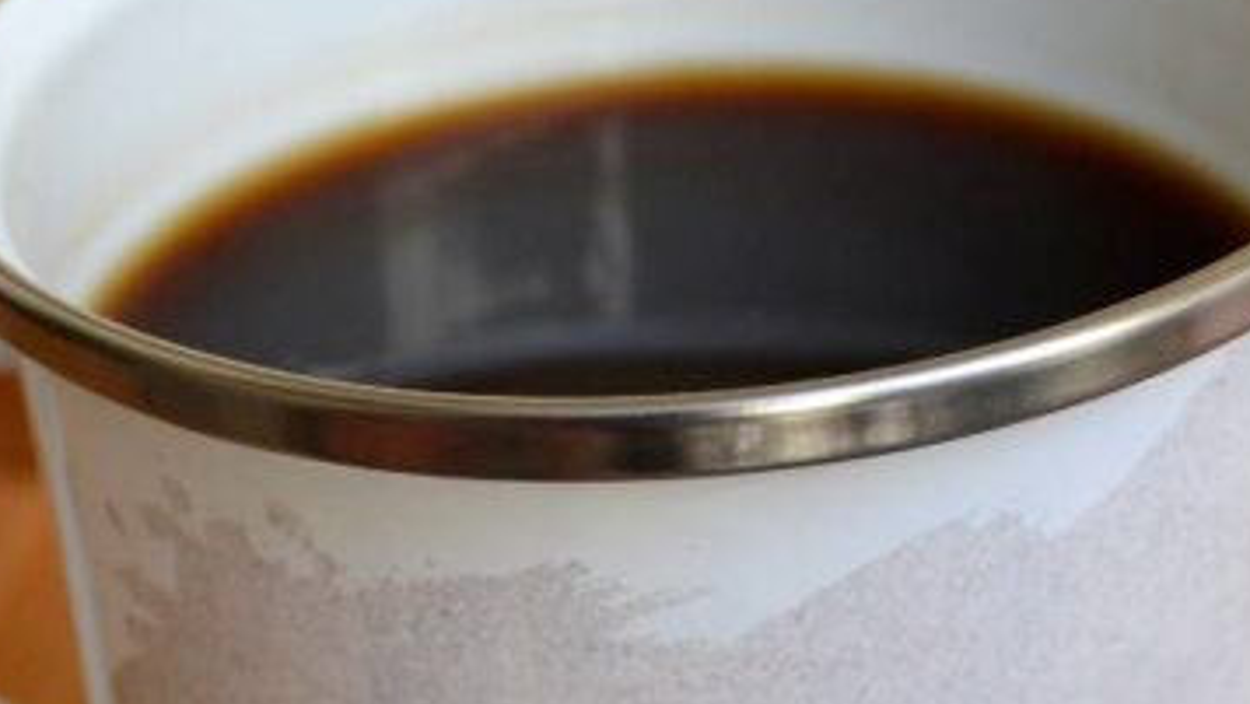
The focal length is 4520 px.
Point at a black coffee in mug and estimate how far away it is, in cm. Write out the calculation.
Position in the image: (684, 239)
Endpoints: (117, 281), (1241, 197)
Apparent span = √((1241 − 117)² + (281 − 197)²) = 1127 px
True span ≈ 7.4 cm
Distance from the camera = focal length × true span / apparent span = 4520 × 7.4 / 1127 = 29.7 cm
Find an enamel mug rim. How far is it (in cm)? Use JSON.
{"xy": [702, 415], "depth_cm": 23.1}
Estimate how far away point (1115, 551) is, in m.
0.248
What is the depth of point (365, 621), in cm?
24.5
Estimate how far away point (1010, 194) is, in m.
0.297
